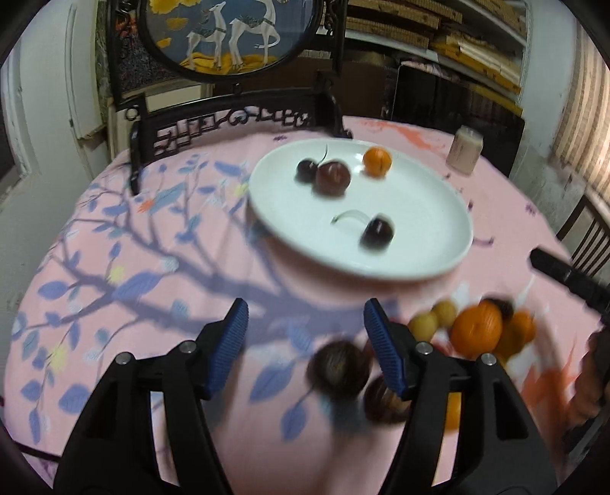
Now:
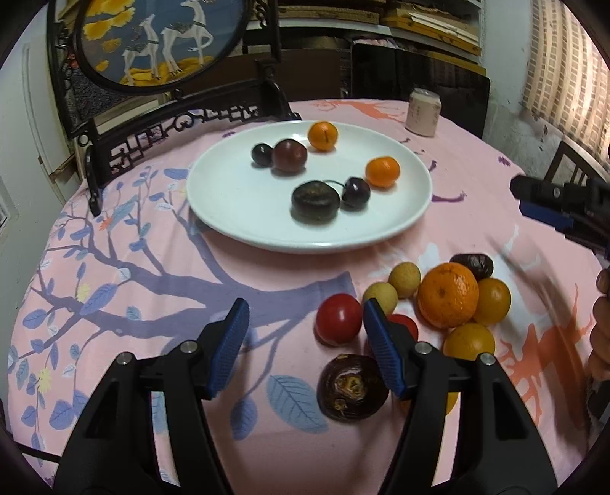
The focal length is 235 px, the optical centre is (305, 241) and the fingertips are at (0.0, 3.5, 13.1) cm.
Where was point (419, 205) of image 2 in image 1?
[461, 248]
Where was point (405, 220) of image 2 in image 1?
[449, 260]
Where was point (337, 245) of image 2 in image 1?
[389, 274]
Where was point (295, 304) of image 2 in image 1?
[348, 325]
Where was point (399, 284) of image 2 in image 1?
[440, 315]
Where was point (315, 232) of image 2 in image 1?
[369, 257]
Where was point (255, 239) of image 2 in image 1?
[315, 255]
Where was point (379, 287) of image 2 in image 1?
[422, 315]
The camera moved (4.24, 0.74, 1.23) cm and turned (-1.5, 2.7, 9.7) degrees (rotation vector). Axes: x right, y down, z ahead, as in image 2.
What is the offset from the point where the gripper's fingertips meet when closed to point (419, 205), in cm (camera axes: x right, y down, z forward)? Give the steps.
Same point in image 1: (461, 248)
Lens distortion: too large to triangulate
Depth by eye ≈ 18.2 cm
Right of the camera ≈ 9.8 cm
Down from the camera ≈ -3.1 cm
From the fingertips = (right, down, depth) - fingertips = (9.8, -3.1, 18.2) - (0.0, 3.5, 13.1) = (9.8, -6.6, 5.1) cm
Between the fingers? no
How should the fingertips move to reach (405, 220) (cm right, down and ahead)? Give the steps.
Same point in image 1: (449, 260)
Lens distortion: too large to triangulate
Depth by eye ≈ 16.5 cm
Right of the camera ≈ 7.6 cm
Down from the camera ≈ -1.6 cm
From the fingertips = (right, down, depth) - fingertips = (7.6, -1.6, 16.5) - (0.0, 3.5, 13.1) = (7.6, -5.1, 3.4) cm
Between the fingers? no
